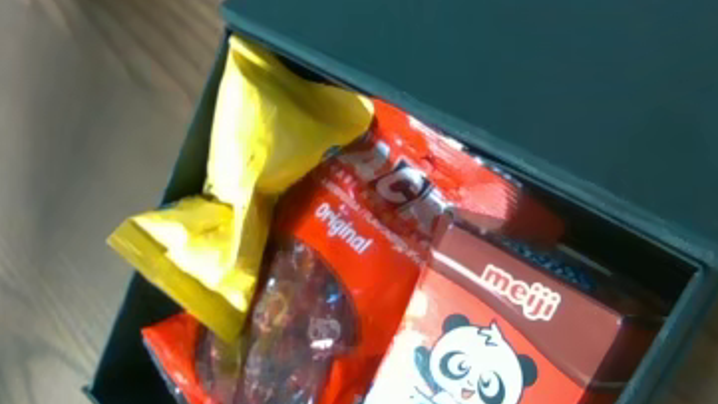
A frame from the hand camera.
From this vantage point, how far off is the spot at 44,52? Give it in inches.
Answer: roughly 18.4 inches
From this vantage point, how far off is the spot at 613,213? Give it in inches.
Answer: roughly 6.9 inches
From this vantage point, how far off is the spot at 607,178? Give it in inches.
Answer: roughly 7.0 inches
